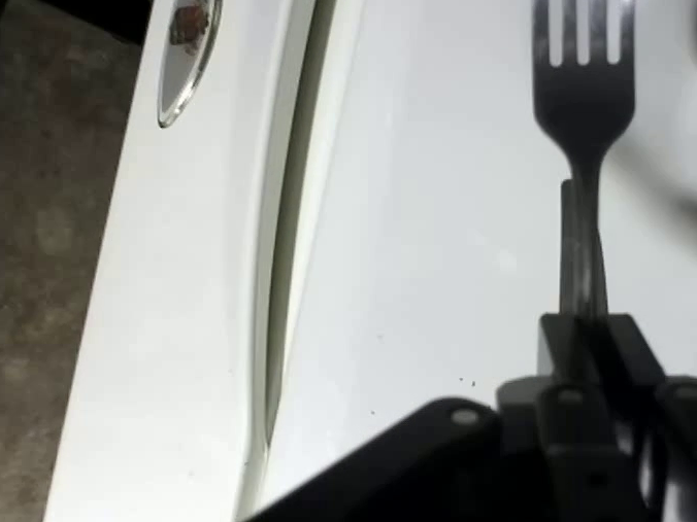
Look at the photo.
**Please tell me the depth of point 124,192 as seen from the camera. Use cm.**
Approximately 39.1 centimetres

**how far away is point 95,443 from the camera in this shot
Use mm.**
Approximately 375 millimetres

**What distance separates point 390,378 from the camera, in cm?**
Approximately 28.4 centimetres

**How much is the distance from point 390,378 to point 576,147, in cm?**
Approximately 13.9 centimetres

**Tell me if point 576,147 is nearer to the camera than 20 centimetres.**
Yes

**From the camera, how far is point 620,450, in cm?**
Approximately 10.1 centimetres

